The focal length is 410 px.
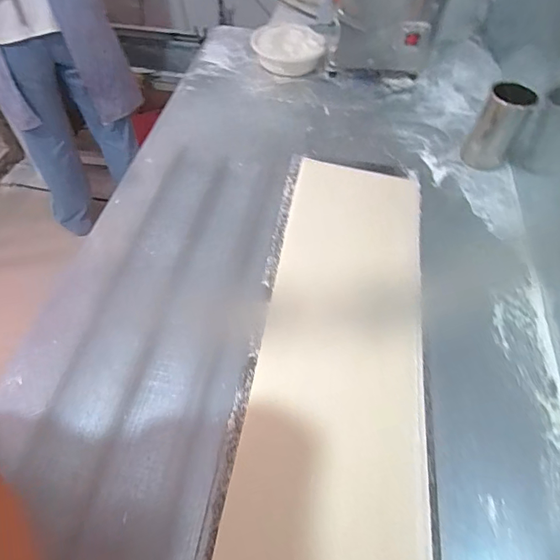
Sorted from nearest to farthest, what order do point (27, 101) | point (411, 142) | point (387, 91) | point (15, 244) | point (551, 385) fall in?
point (551, 385), point (411, 142), point (387, 91), point (27, 101), point (15, 244)

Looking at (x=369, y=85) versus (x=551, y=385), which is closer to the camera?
(x=551, y=385)

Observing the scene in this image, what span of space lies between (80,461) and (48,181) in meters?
1.39

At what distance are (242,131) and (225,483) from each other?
758 millimetres

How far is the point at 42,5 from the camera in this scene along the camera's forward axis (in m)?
1.10

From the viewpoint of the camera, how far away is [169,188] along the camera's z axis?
82.3 centimetres

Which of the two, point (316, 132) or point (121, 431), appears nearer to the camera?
point (121, 431)

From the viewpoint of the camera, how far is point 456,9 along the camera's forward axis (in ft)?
4.15

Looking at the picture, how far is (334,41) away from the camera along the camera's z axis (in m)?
1.05

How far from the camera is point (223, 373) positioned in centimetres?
59.2

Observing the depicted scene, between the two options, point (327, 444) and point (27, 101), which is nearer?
point (327, 444)

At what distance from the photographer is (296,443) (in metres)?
0.51

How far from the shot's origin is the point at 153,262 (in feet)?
2.37

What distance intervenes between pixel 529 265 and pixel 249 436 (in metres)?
0.60

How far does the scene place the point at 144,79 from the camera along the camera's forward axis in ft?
5.05

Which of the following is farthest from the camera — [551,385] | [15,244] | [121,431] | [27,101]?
[15,244]

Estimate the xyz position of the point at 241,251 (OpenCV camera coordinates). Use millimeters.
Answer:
(-69, -51, 733)

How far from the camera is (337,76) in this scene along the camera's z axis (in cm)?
112.0

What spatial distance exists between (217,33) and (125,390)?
1.14 meters

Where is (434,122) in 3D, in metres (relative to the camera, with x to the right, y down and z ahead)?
(0.380, -0.386, 1.019)

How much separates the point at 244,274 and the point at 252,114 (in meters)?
0.51

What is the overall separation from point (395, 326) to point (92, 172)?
70.89 inches

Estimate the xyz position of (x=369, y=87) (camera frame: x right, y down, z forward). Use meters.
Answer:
(0.237, -0.512, 1.103)
